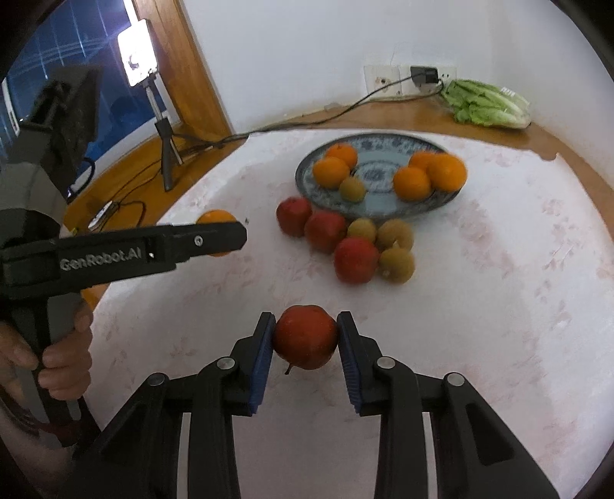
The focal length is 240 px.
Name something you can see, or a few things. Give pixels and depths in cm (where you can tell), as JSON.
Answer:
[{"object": "orange", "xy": [212, 216]}, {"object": "lamp", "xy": [164, 146], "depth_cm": 38.2}, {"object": "red apple", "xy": [304, 337], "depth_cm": 10.0}, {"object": "blue patterned plate", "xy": [384, 143], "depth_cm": 27.1}]

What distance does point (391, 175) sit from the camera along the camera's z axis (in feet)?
0.758

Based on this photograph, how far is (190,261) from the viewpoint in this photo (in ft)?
0.735

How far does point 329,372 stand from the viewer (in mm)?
130

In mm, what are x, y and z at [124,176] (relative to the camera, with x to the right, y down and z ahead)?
(-503, -225, 481)

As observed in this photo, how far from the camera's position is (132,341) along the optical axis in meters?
0.174

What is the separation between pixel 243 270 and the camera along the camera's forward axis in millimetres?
199

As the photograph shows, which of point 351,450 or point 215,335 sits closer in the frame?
point 351,450

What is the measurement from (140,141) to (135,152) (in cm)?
8.3

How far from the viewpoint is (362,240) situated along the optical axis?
0.155 meters

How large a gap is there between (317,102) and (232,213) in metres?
0.385

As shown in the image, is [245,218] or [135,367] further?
[245,218]

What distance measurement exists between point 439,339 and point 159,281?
0.257 metres

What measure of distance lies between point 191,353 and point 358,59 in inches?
23.93

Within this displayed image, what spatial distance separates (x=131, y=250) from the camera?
71mm

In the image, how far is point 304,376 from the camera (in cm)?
13.1

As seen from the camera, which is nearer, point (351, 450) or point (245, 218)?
point (351, 450)

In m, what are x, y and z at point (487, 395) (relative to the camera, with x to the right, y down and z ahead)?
(0.106, 0.081, 0.091)
